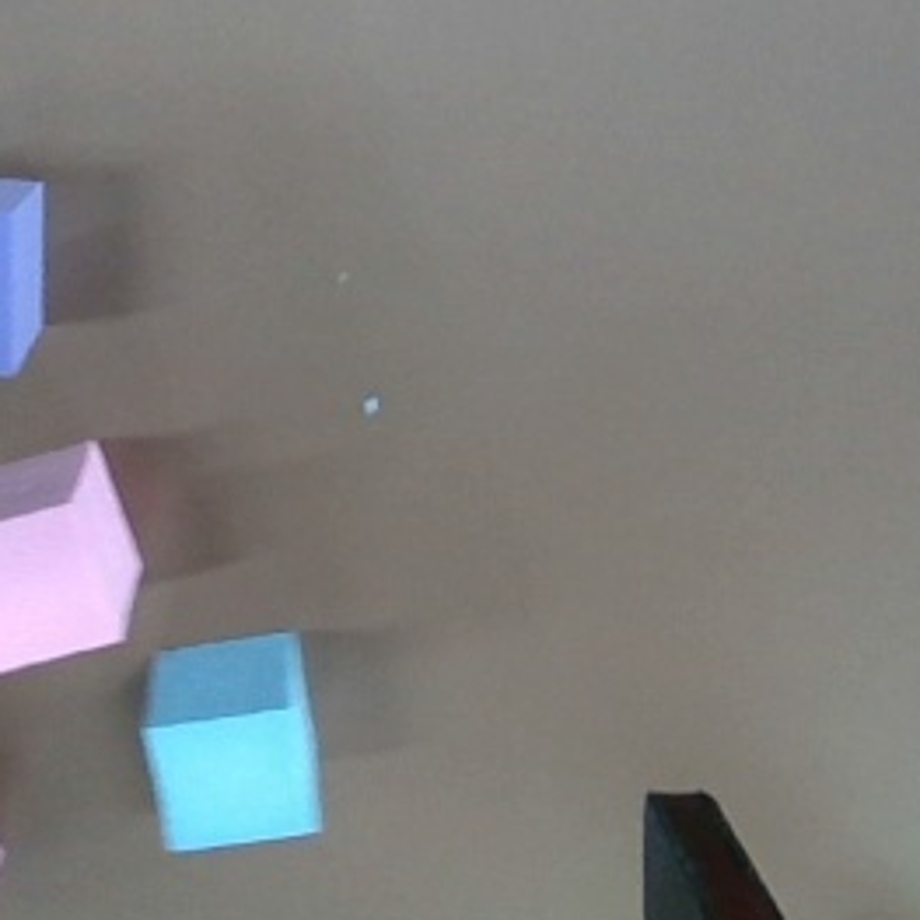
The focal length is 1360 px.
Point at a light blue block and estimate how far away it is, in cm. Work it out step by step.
Pixel: (232, 711)
Endpoints: (215, 646), (244, 840)
Apparent size = √((244 - 215)² + (840 - 646)²) = 196 px
True size ≈ 7.8 cm
Depth = focal length × true size / apparent size = 1360 × 7.8 / 196 = 54.1 cm
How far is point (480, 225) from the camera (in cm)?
53.0
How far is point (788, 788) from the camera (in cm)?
61.3
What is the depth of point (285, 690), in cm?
54.0
